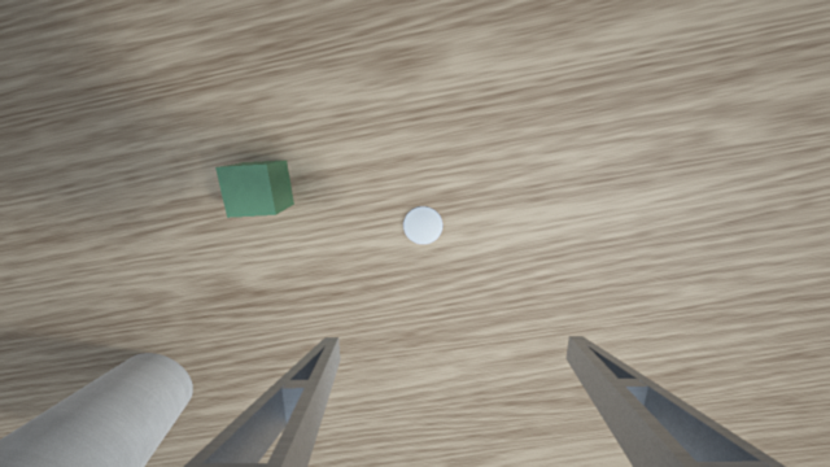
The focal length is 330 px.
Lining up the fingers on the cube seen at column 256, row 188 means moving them 93 millimeters to the left and 30 millimeters up.
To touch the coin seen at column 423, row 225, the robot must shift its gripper 6 millimeters to the left, 5 millimeters up and 117 millimeters forward.
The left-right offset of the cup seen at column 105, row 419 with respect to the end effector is 181 millimeters to the left.
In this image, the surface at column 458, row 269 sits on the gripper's right.
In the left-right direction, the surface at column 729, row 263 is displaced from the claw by 186 millimeters to the right.
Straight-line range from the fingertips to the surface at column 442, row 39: 157 millimeters.
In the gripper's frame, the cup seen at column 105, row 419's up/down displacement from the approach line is 93 millimeters down.
